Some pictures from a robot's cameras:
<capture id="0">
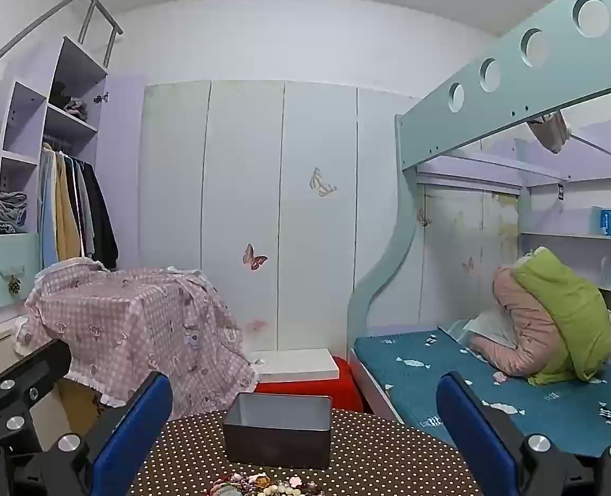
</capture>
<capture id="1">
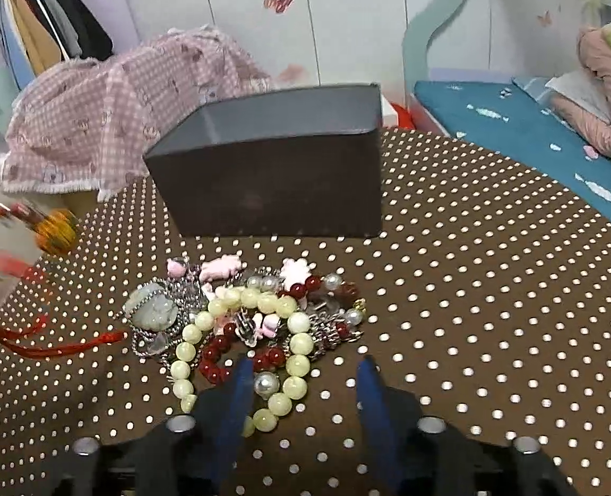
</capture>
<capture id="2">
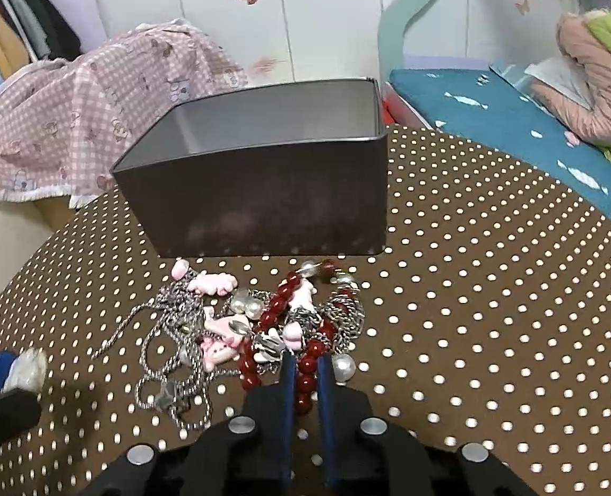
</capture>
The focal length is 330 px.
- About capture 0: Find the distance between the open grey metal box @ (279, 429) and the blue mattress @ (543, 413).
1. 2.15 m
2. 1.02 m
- 2. 1.02 m
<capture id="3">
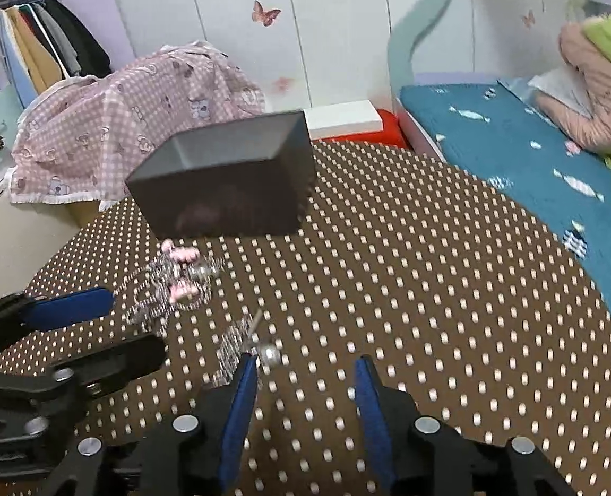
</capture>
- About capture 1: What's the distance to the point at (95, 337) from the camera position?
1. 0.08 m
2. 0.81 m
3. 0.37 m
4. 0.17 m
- 4. 0.17 m
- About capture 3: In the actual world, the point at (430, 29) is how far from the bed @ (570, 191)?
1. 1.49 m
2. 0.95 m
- 2. 0.95 m
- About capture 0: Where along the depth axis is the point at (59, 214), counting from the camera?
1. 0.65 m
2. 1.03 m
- 2. 1.03 m
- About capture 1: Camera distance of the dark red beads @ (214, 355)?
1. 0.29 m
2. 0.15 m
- 2. 0.15 m
